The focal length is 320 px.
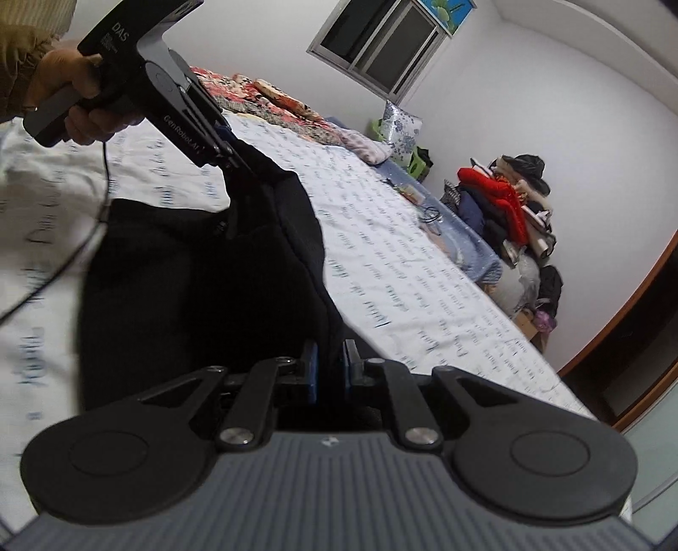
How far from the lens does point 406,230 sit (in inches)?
29.42

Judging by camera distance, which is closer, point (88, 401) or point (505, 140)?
point (88, 401)

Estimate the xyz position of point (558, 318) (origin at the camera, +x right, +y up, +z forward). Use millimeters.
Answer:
(1963, -401, 2227)

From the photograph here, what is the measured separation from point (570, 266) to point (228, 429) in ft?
9.634

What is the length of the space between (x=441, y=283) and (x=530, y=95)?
2966 millimetres

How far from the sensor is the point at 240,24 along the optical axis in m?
1.694

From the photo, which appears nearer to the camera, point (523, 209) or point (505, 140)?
point (523, 209)

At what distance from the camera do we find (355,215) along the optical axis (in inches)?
24.62

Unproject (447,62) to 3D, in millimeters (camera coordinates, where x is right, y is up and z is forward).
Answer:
(1224, 2234, 2663)

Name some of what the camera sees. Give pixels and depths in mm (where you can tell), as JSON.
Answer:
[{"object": "cable", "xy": [67, 265]}, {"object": "pants", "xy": [204, 263], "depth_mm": 259}]

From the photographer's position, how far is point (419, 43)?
2.463 metres

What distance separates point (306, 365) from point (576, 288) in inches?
114.47

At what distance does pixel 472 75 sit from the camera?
266.9cm

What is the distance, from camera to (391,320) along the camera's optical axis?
0.391m

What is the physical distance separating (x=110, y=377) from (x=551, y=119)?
10.890ft

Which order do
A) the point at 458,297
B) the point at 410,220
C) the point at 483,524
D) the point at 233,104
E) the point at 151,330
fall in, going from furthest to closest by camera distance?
1. the point at 233,104
2. the point at 410,220
3. the point at 458,297
4. the point at 151,330
5. the point at 483,524

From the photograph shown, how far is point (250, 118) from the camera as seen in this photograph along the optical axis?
864mm

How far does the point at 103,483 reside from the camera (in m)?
0.036
